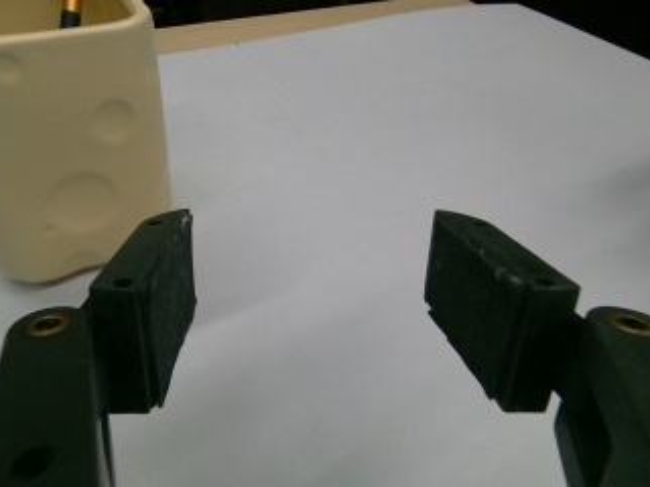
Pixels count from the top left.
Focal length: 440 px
<question>From where the camera stands, is the spot at (x=204, y=159) or the spot at (x=287, y=402) closer?</question>
<answer>spot at (x=287, y=402)</answer>
<question>I'd like to know the distance between the spot at (x=287, y=402) and the spot at (x=196, y=343). Answer in inches. Just the number.</question>
<answer>1.7</answer>
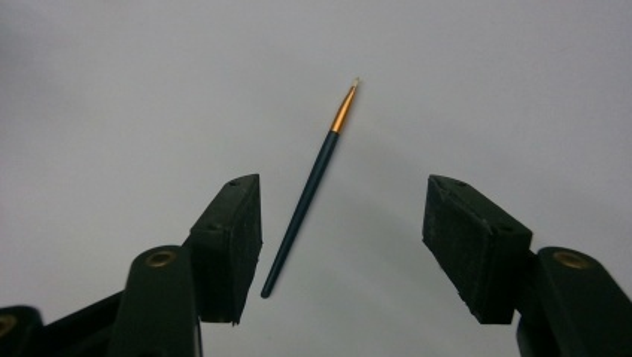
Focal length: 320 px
<question>From where the camera stands, is the spot at (x=291, y=241) or the spot at (x=522, y=333) closer?</question>
<answer>spot at (x=522, y=333)</answer>
<question>I'd like to know the distance between the spot at (x=291, y=241) and the spot at (x=373, y=208). Answer in inches. Just the number.</question>
<answer>2.1</answer>
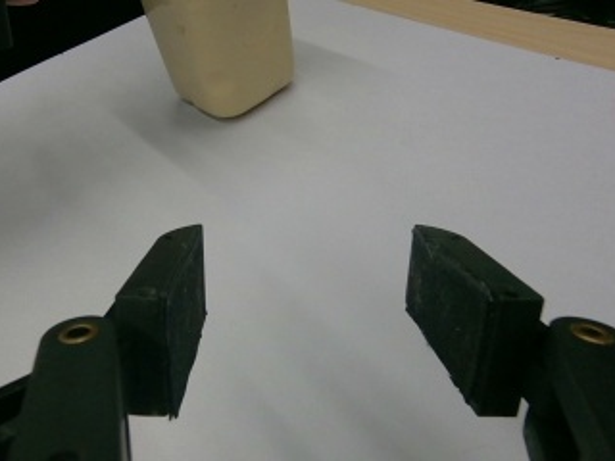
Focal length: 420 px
<question>From where the camera stands, is the spot at (x=12, y=194) or the spot at (x=343, y=218) closer?</question>
<answer>spot at (x=343, y=218)</answer>
<question>I'd like to know the distance between the spot at (x=343, y=218) and the spot at (x=137, y=227). Answer in inches. Just the number.</question>
<answer>4.9</answer>
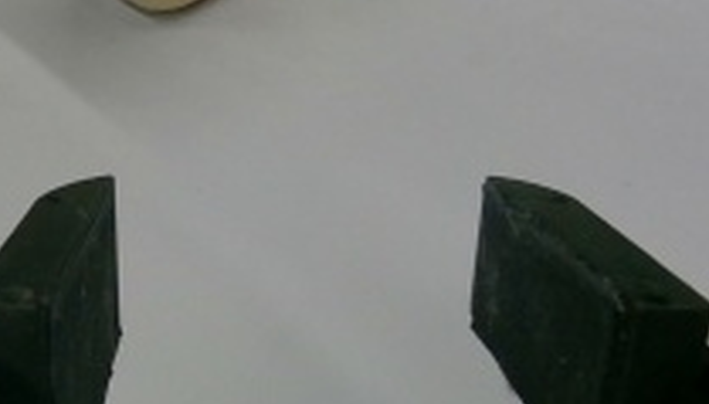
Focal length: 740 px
<question>From where the camera stands, is the spot at (x=228, y=191) or the spot at (x=273, y=354) closer?</question>
<answer>spot at (x=273, y=354)</answer>
<question>I'd like to know the distance between the spot at (x=18, y=364) and the spot at (x=150, y=28). Answer in inches. Just the number.</question>
<answer>10.3</answer>
